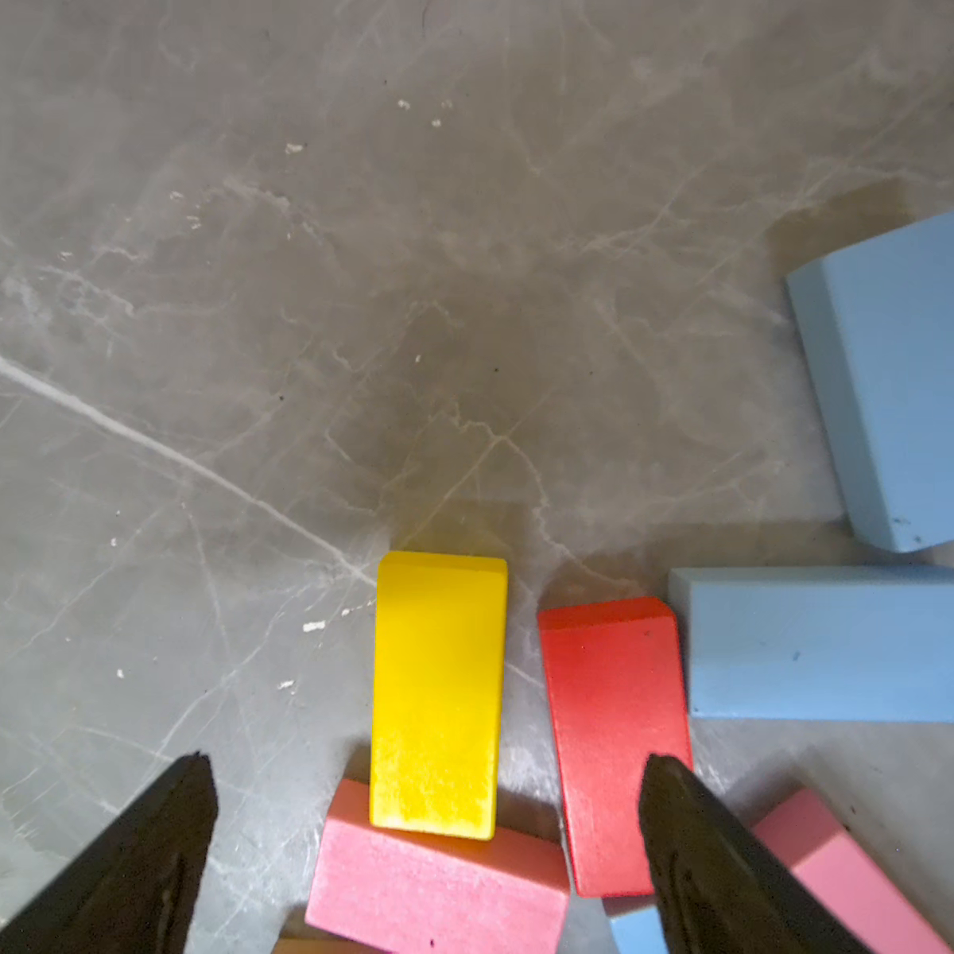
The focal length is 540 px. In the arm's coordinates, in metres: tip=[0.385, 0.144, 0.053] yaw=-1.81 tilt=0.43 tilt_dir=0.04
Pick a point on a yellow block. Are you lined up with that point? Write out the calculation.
Yellow block: at (438, 692)
Where the gripper would land: (437, 695)
Error right in the image ≈ 0.000 m
Error up in the image ≈ 0.001 m
Image right, in the arm's axes = (cos(yaw), sin(yaw)) = (cos(-1.81), sin(-1.81)) = (-0.237, -0.972)
Image up, in the arm's axes = (-sin(yaw), cos(yaw)) = (0.972, -0.237)
Move = error right × image right + error up × image up = 0.000 × (-0.237, -0.972) + 0.001 × (0.972, -0.237) = (0.001, 0.000) m
Target = tip + move = (0.385, 0.144) + (0.001, 0.000) = (0.386, 0.144) m
Length of the move = √(0.001² + 0.000²) = 0.001 m
Lined up (within 0.02 m)? 0.001 < 0.02, so yes
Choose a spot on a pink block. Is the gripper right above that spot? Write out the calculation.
Pink block: at (438, 893)
Where the gripper would land: (437, 695)
Error right in the image ≈ 0.000 m
Error up in the image ≈ -0.046 m
Image right, in the arm's axes = (cos(yaw), sin(yaw)) = (cos(-1.81), sin(-1.81)) = (-0.237, -0.972)
Image up, in the arm's axes = (-sin(yaw), cos(yaw)) = (0.972, -0.237)
Move = error right × image right + error up × image up = 0.000 × (-0.237, -0.972) + (-0.046) × (0.972, -0.237) = (-0.045, 0.011) m
Target = tip + move = (0.385, 0.144) + (-0.045, 0.011) = (0.340, 0.155) m
Length of the move = √((-0.045)² + 0.011²) = 0.046 m
Lined up (within 0.02 m)? 0.046 ≥ 0.02, so no
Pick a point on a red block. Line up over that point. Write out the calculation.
Red block: at (610, 742)
Where the gripper would land: (437, 695)
Error right in the image ≈ 0.040 m
Error up in the image ≈ -0.007 m
Image right, in the arm's axes = (cos(yaw), sin(yaw)) = (cos(-1.81), sin(-1.81)) = (-0.237, -0.972)
Image up, in the arm's axes = (-sin(yaw), cos(yaw)) = (0.972, -0.237)
Move = error right × image right + error up × image up = 0.040 × (-0.237, -0.972) + (-0.007) × (0.972, -0.237) = (-0.016, -0.037) m
Target = tip + move = (0.385, 0.144) + (-0.016, -0.037) = (0.369, 0.107) m
Length of the move = √((-0.016)² + (-0.037)²) = 0.040 m
Lined up before moving (within 0.02 m)? 0.040 ≥ 0.02, so no
